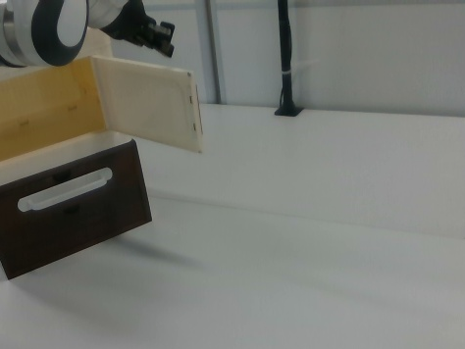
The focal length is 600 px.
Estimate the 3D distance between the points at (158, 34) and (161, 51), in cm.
3.2
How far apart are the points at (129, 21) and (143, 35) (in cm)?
5.9
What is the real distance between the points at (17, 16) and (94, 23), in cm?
14.1
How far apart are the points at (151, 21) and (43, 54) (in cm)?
23.0
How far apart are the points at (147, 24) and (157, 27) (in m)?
0.018
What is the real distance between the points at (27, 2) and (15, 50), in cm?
6.6
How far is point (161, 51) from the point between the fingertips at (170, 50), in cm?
2.6
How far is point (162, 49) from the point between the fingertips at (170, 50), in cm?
3.1
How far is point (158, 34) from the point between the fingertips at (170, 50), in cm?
5.0
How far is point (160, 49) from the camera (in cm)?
100.5
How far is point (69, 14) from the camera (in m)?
0.754
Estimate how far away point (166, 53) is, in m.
1.020
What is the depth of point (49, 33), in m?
0.743
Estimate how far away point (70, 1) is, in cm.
75.0
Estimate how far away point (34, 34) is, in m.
0.740
